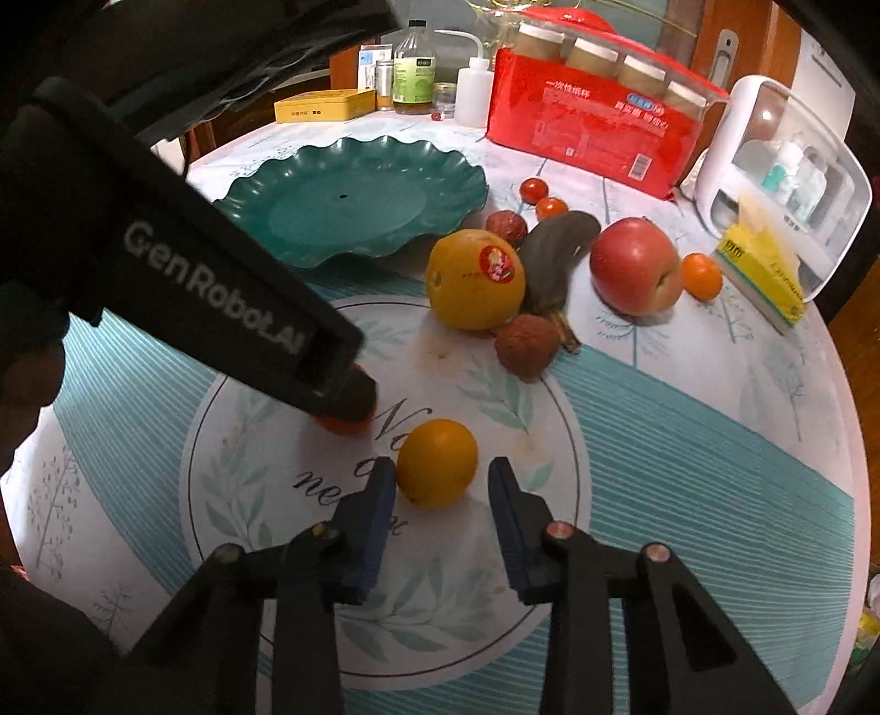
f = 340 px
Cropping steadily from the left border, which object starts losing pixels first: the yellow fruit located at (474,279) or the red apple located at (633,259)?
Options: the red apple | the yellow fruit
the yellow fruit
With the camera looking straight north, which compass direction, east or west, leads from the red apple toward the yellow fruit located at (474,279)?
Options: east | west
west
